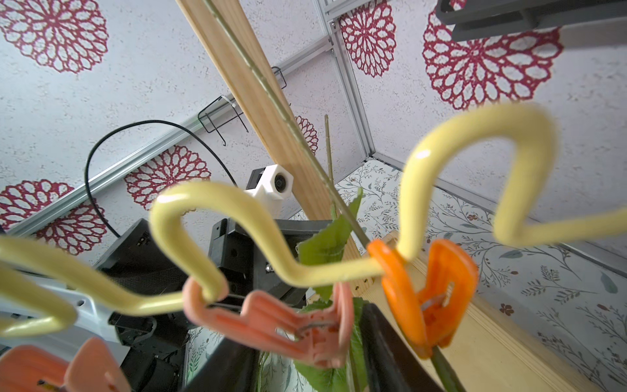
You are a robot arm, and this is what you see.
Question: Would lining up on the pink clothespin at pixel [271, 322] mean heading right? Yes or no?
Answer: no

